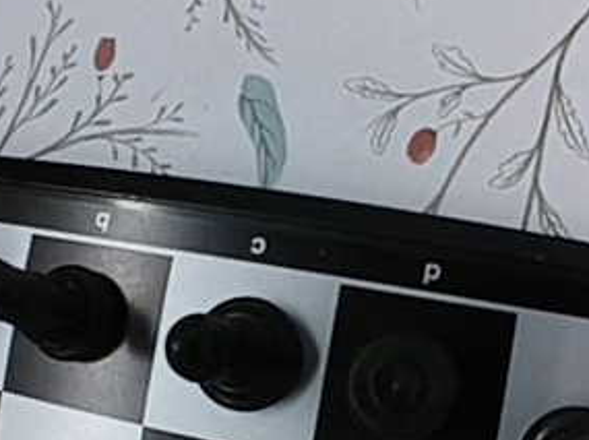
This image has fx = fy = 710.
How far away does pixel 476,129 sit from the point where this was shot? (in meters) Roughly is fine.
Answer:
Roughly 0.14 meters
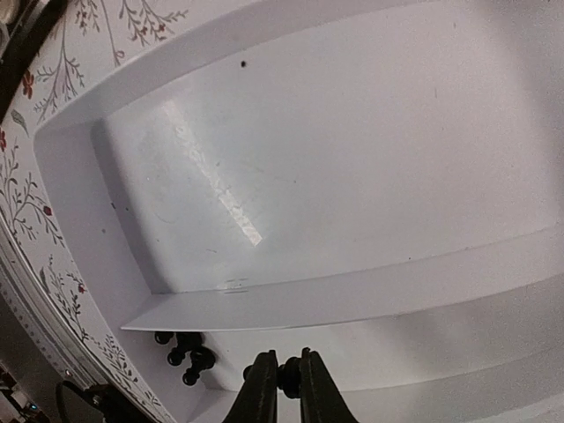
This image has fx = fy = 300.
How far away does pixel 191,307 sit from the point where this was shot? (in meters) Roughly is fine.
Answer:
Roughly 0.13 meters
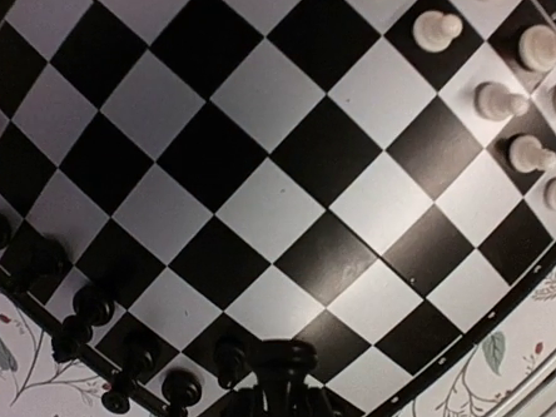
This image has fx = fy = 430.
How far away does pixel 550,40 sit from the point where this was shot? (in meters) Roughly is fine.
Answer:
Roughly 0.14 meters
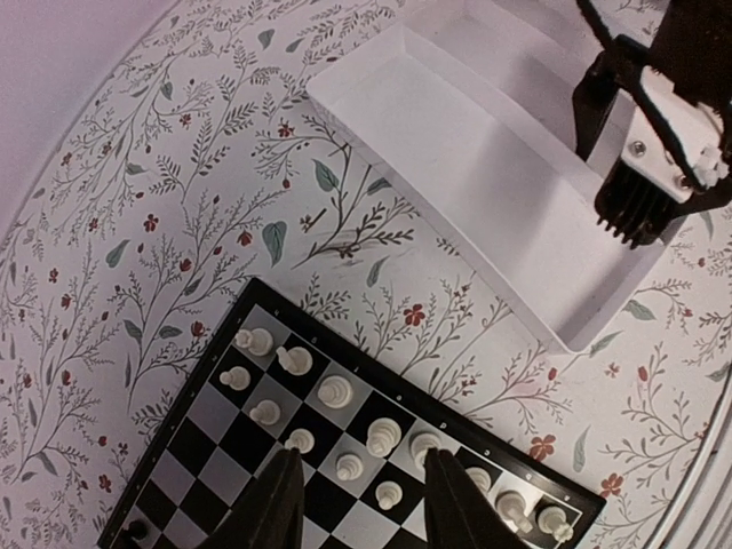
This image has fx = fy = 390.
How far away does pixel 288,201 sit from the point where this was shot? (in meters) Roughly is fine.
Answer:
Roughly 0.29 meters
